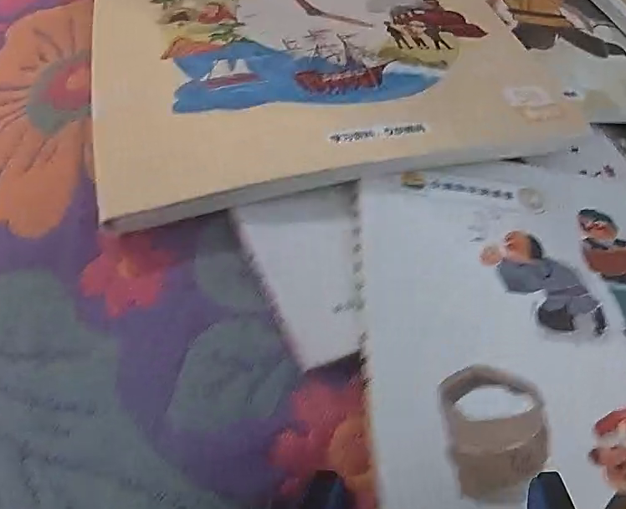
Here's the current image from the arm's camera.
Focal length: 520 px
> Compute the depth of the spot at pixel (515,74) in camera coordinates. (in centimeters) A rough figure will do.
18 cm
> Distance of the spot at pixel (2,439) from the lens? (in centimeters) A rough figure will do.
10 cm
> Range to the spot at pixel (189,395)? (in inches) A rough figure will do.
5 in
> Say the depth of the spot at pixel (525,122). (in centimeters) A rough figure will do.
17 cm
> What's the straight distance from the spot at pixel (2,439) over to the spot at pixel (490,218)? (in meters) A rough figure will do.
0.15 m
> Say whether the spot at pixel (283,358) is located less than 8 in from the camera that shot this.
yes
